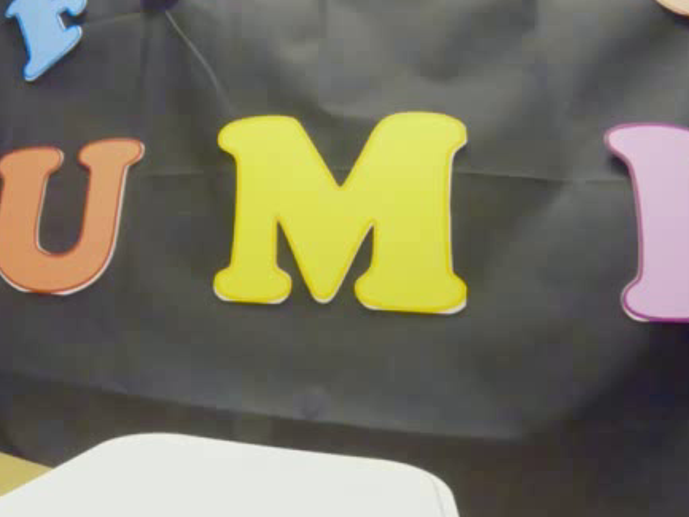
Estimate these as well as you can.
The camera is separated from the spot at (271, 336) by 67.1 centimetres.
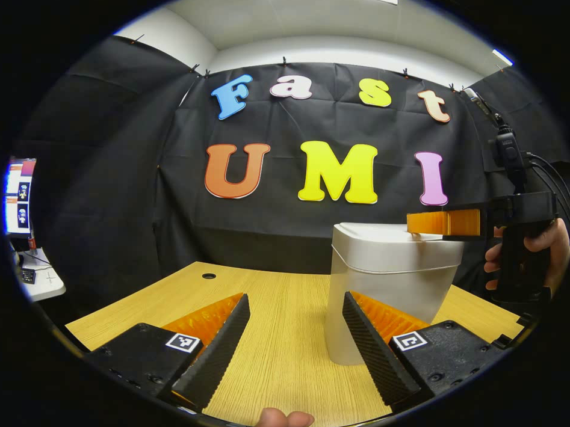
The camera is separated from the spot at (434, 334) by 5.4 centimetres.
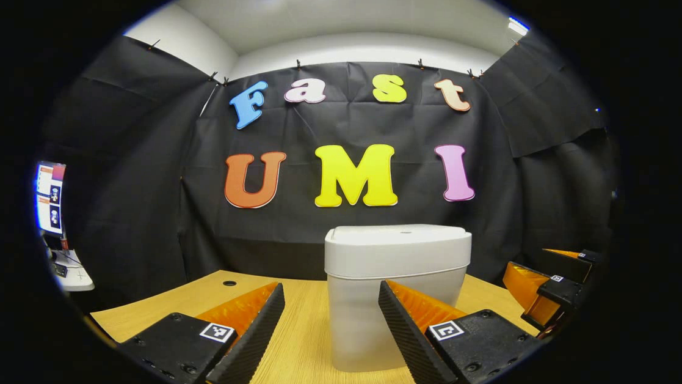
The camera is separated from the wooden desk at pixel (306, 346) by 25.0 centimetres.
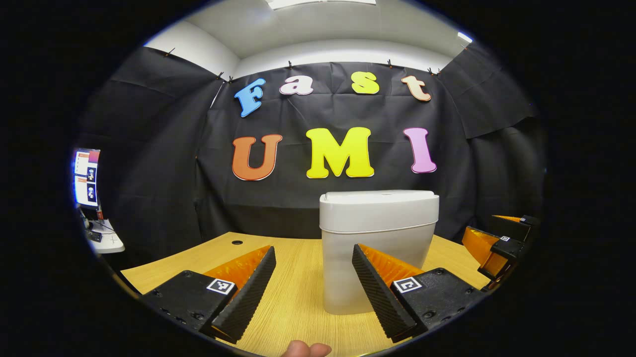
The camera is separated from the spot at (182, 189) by 65.2 centimetres.
